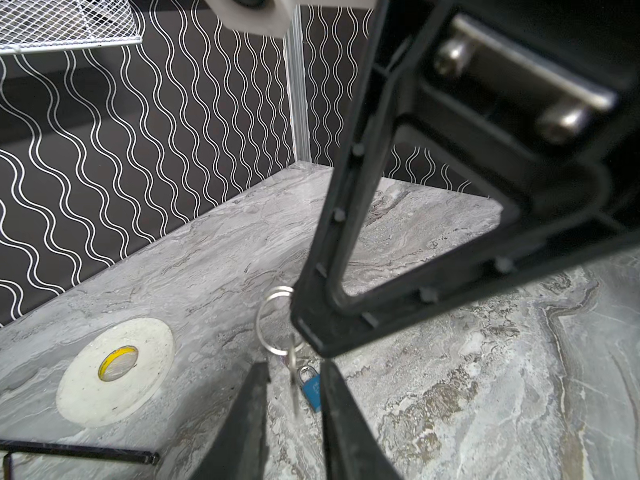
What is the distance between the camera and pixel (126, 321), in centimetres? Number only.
34.2
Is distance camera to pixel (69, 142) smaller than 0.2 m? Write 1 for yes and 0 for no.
0
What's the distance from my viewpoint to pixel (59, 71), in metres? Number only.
0.351
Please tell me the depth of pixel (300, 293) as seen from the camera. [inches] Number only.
2.9
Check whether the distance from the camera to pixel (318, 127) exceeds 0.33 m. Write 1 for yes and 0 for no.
1
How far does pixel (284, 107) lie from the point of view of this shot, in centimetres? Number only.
73.4
